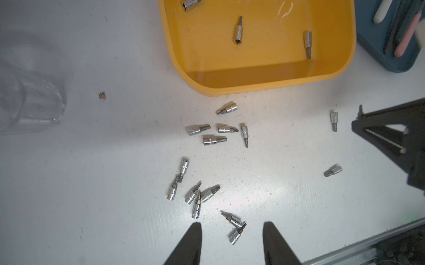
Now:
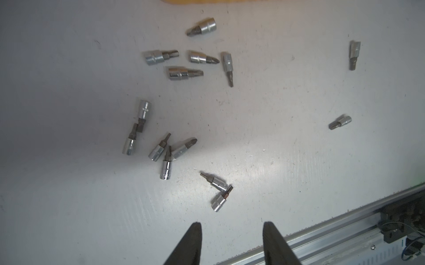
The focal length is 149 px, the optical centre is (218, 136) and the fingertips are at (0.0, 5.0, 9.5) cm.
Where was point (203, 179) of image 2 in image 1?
[223, 217]
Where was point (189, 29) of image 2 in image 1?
[218, 110]
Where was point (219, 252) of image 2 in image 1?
out of view
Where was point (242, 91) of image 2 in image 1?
[255, 149]
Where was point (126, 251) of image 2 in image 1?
out of view
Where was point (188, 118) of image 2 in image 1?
[214, 171]
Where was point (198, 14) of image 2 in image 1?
[225, 99]
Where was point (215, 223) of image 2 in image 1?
[231, 254]
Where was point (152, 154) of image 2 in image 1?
[188, 199]
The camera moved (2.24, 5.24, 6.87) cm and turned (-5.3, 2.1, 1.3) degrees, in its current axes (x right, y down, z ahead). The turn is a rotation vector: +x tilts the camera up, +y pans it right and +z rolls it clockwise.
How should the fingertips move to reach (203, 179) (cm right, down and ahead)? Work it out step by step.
Same point in image 1: (223, 217)
Lens distortion: small, but non-square pixels can throw off triangulation
Estimated depth ≈ 19.8 cm
Right of the camera ≈ -2.0 cm
Down from the camera ≈ 5.4 cm
From the fingertips = (right, down, depth) - fingertips = (-2.0, 5.4, 19.8) - (0.0, 5.0, 9.5) = (-2.0, 0.4, 10.3) cm
Would the fingertips close on that exact spot? no
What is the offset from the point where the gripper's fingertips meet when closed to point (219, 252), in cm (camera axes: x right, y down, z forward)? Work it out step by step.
Same point in image 1: out of view, so can't triangulate
Estimated depth ≈ 21.5 cm
Right of the camera ≈ 0.1 cm
Down from the camera ≈ 15.7 cm
From the fingertips = (right, down, depth) - fingertips = (0.1, 15.7, 21.5) - (0.0, 5.0, 9.5) = (0.1, 10.7, 12.0) cm
Would the fingertips close on that exact spot? no
